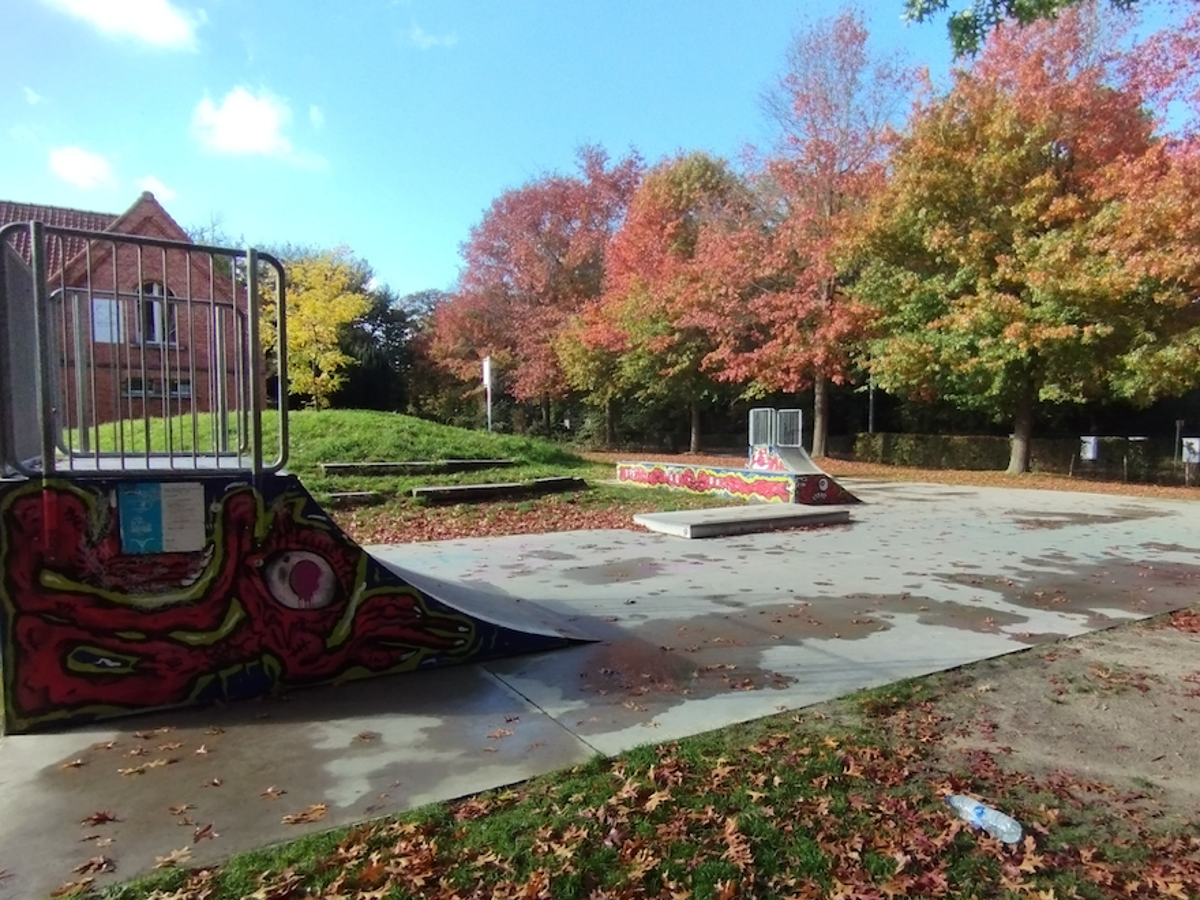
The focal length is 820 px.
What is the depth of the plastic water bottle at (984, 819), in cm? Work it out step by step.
Edge pixels: (946, 797), (1022, 838)
Real size ≈ 34.6 cm
Apparent size = √((1022 - 946)² + (838 - 797)²) = 86 px
Distance = focal length × real size / apparent size = 820 × 34.6 / 86 = 329.9 cm
